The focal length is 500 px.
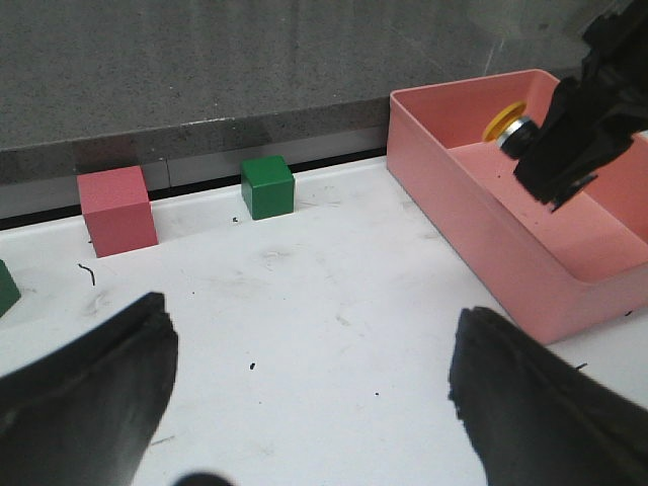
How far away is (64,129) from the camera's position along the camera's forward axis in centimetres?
49.0

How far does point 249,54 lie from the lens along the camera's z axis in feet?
2.127

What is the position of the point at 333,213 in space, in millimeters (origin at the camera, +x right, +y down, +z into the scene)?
(10, -8, 571)

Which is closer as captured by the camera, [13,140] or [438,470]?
[438,470]

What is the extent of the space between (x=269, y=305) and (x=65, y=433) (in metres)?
0.404

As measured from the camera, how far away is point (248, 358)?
424 millimetres

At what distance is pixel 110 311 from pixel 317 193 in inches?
10.23

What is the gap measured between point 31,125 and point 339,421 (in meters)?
0.403

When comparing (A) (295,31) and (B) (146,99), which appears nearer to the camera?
(B) (146,99)

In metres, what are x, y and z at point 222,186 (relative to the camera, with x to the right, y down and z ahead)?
(-0.123, -0.040, 0.595)

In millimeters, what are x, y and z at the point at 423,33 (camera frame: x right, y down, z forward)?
(149, -280, 749)

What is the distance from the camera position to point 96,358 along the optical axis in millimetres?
76

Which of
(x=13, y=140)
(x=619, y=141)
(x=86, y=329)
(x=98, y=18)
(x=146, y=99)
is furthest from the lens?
(x=98, y=18)

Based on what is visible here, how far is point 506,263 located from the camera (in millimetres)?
461

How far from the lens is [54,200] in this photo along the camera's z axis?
0.523m

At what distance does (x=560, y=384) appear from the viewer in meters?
0.077

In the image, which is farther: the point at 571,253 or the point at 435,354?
the point at 571,253

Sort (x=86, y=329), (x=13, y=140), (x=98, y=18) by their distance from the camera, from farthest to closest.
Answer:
(x=98, y=18) > (x=13, y=140) > (x=86, y=329)

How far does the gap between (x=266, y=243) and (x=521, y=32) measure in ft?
1.808

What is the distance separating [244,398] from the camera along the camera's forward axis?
397mm

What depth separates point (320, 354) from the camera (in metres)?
0.433

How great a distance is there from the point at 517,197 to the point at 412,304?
0.749 ft

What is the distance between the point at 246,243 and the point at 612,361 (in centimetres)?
36.3
